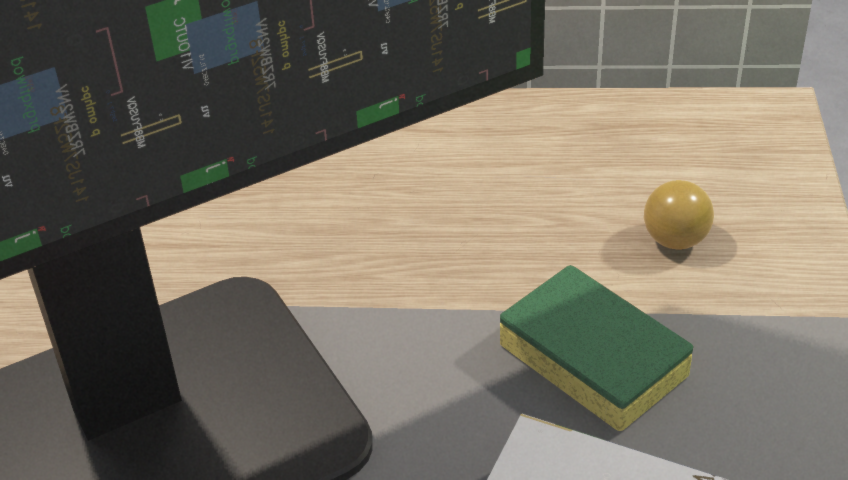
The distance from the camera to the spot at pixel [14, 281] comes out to 85.0 cm.
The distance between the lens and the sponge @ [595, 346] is 75.5 cm.
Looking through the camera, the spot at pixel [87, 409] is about 72.5 cm away.
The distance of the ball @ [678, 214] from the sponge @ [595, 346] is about 11.5 cm.
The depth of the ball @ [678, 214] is 82.0 cm.
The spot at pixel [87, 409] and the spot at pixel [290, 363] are 11.7 cm apart.
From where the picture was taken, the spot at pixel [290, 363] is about 77.5 cm away.
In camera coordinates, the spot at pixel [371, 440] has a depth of 73.4 cm.
